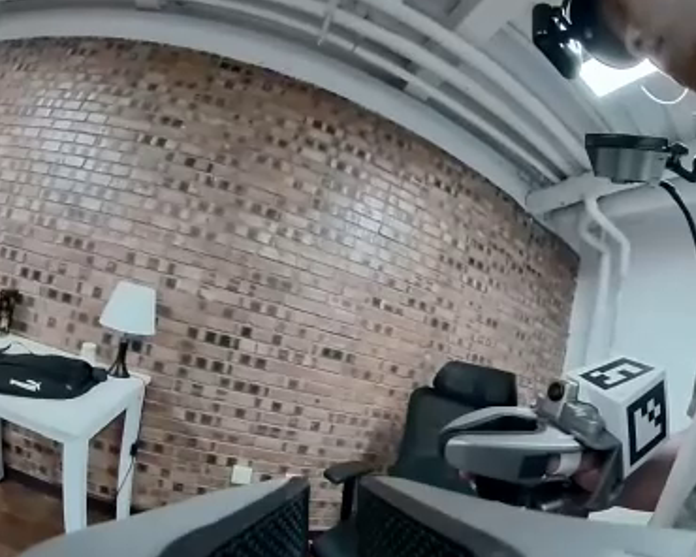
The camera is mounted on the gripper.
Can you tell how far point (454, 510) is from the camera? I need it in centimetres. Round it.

7cm.

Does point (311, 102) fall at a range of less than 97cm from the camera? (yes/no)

No.

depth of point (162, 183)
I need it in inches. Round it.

44in.

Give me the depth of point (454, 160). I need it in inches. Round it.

68in.

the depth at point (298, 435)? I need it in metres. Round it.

1.16m.

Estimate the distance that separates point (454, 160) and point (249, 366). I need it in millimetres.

1660mm.

